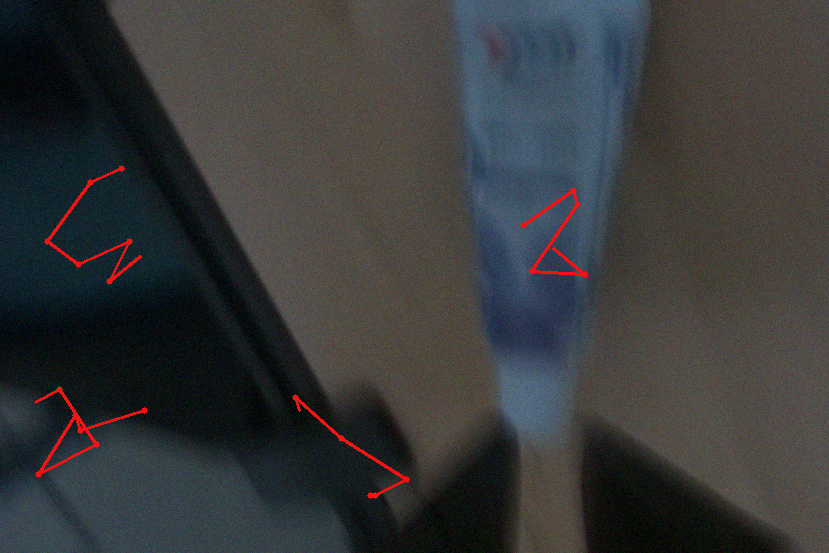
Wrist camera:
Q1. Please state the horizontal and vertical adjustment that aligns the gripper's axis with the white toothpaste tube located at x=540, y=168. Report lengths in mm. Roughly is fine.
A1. 3 mm left, 46 mm up

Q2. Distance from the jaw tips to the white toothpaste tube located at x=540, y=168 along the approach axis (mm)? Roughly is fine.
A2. 23 mm

